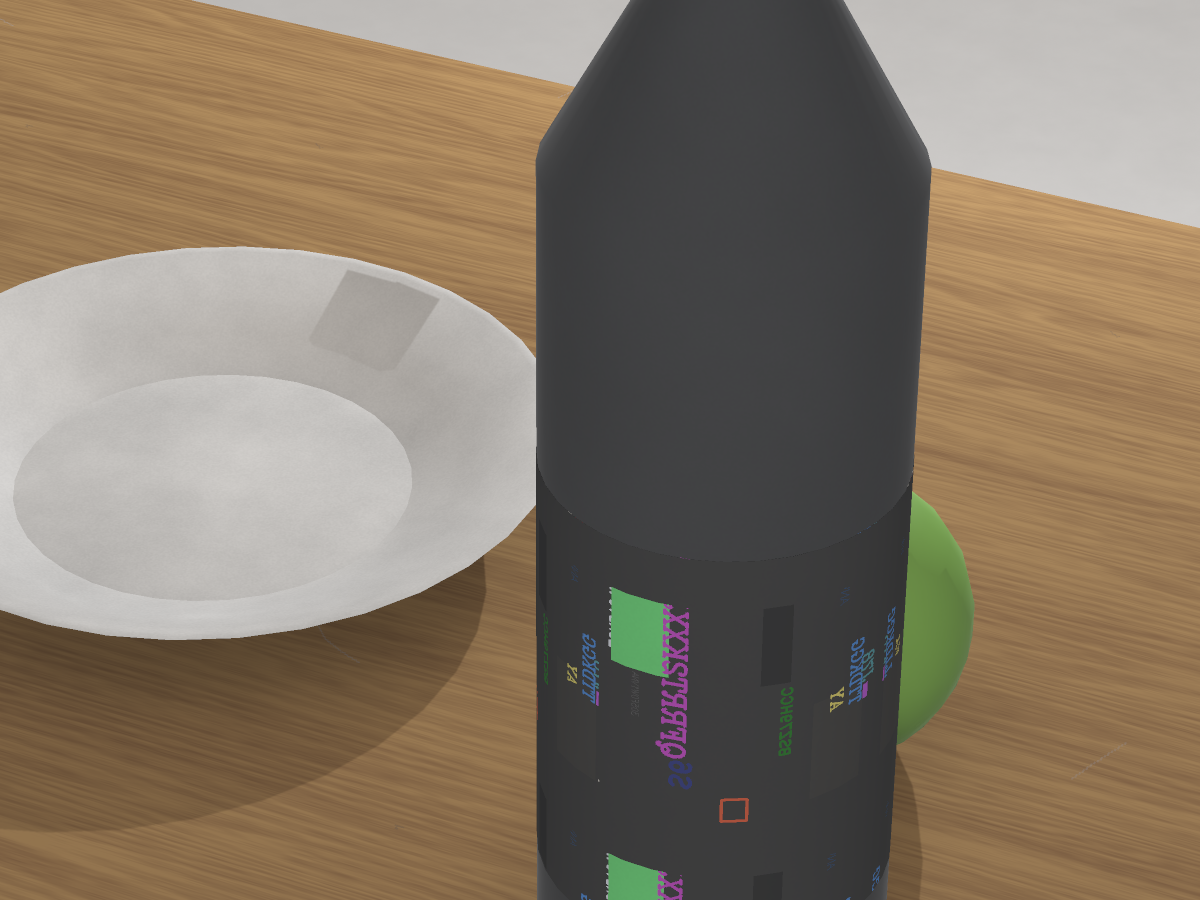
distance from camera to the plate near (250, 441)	1.212 metres
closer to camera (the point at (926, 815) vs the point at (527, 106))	The point at (926, 815)
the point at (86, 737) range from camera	1.099 metres
